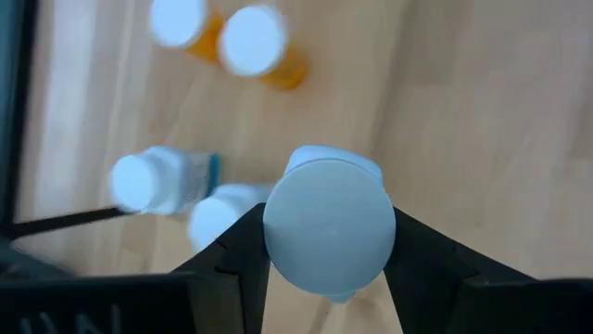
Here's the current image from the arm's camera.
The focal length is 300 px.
How far away does the point at (450, 32) sit from the point where this was shot? Roughly is fine. Tell me briefly.
Answer: The point at (450, 32) has a depth from the camera of 10 inches.
How far away does the point at (198, 44) sit from the point where this was shot? Roughly is fine. Tell me briefly.
Answer: The point at (198, 44) has a depth from the camera of 9 inches.
How far away does the point at (384, 52) sit from the point where this was shot? Roughly is fine. Tell me briefly.
Answer: The point at (384, 52) has a depth from the camera of 9 inches.
